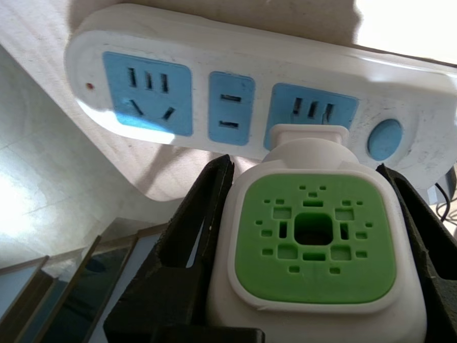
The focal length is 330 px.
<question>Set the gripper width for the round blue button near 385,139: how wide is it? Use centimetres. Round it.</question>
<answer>2cm</answer>
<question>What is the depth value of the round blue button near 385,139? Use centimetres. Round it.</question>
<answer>15cm</answer>
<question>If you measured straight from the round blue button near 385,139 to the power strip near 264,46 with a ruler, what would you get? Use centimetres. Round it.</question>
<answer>7cm</answer>
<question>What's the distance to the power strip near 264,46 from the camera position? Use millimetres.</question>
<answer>137mm</answer>
